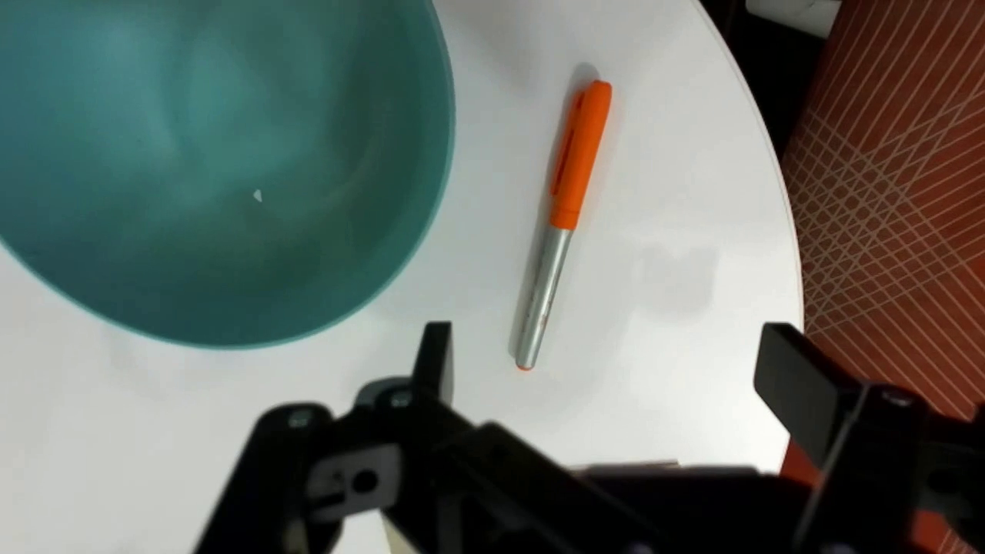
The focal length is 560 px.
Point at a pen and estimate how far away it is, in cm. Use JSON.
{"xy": [589, 106], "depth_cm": 24.0}
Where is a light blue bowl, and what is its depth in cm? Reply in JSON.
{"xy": [227, 128], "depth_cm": 24.2}
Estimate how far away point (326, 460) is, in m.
0.10
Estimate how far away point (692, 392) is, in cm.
30.1
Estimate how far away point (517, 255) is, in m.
0.27
